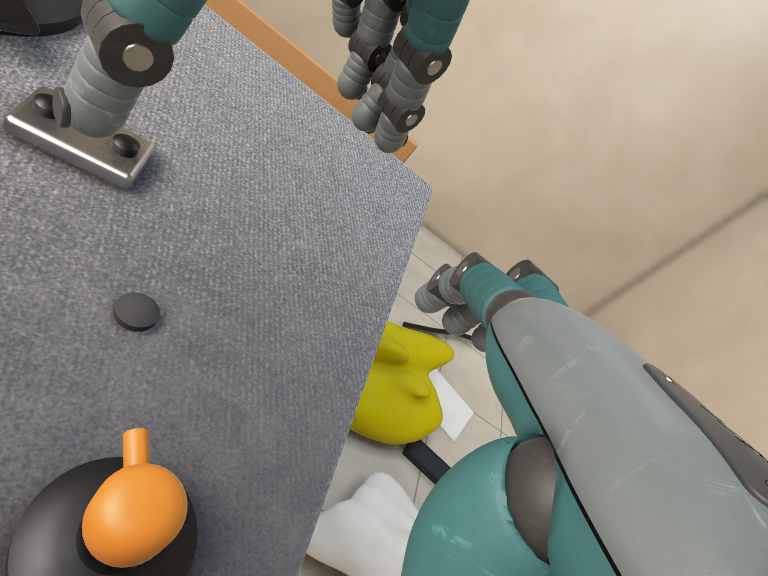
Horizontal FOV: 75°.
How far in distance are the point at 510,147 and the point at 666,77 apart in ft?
1.914

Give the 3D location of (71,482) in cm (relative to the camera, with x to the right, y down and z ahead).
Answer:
(-22.1, 13.8, 35.6)

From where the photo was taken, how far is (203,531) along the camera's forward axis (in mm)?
410

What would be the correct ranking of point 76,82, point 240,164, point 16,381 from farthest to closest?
1. point 240,164
2. point 16,381
3. point 76,82

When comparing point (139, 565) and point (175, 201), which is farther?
point (175, 201)

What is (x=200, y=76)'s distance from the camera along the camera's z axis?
783 millimetres

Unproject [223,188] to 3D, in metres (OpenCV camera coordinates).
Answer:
(-0.212, -0.131, 0.664)

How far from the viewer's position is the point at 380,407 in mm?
1416

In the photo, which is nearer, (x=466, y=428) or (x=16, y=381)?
(x=16, y=381)

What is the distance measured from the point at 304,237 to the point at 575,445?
0.640 m

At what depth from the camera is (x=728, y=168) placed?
192.0cm

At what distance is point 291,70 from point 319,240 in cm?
75.0

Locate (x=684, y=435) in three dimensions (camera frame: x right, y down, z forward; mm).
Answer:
(49, 24, 82)

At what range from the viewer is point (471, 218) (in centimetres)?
229.3

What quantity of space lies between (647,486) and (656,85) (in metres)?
2.116

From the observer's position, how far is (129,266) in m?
0.514

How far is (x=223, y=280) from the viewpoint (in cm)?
57.4

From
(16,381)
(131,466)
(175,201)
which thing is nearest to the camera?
(131,466)

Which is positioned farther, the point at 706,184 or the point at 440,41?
the point at 706,184

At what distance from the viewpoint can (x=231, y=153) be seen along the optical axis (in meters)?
0.717

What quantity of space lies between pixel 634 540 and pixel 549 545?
0.056 feet

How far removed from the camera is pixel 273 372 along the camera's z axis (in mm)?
541

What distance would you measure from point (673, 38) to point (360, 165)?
57.13 inches
